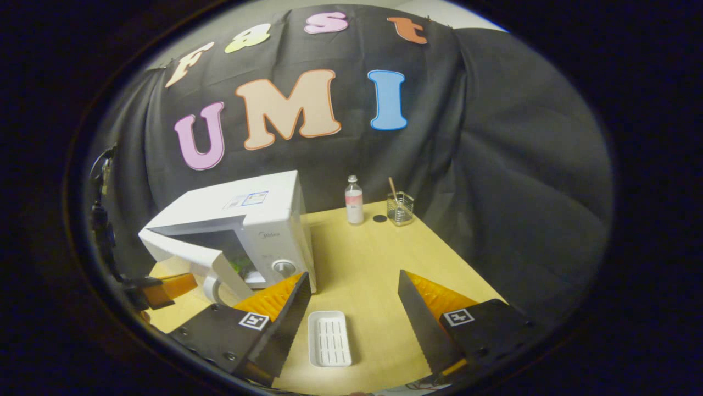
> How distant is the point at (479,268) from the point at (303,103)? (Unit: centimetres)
122.0 cm.
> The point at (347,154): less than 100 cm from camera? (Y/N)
Y.
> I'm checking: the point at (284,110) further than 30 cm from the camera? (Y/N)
Y.
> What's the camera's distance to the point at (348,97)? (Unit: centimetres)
52.9 cm.
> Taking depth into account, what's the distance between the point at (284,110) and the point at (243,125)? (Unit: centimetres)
16.7 cm.
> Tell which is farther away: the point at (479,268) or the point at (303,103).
The point at (479,268).
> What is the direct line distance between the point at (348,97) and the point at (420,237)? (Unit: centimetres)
61.2 cm.
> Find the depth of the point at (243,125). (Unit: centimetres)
49.4 cm.
